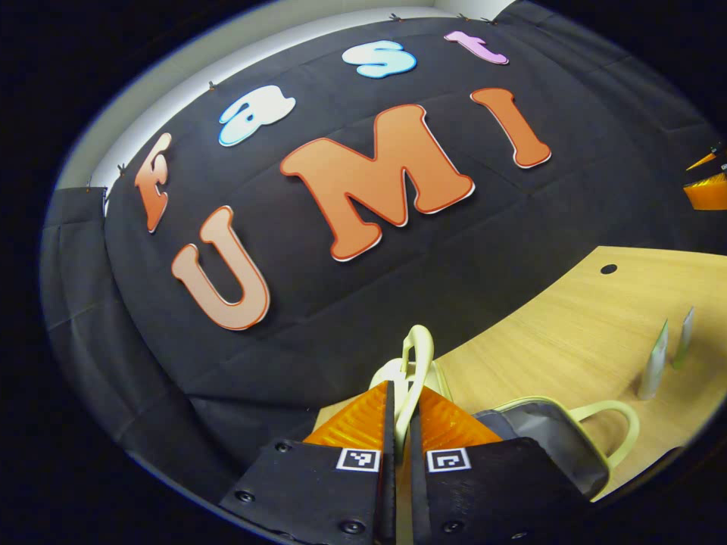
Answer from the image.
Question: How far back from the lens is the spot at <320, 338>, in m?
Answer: approximately 0.536 meters

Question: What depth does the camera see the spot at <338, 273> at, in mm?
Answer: approximately 514 millimeters

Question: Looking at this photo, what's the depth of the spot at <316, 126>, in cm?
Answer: approximately 43.9 centimeters

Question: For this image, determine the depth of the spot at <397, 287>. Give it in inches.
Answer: approximately 20.5 inches

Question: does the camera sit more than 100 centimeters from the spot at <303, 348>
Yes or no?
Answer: no

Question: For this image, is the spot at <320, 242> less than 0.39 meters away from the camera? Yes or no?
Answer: no

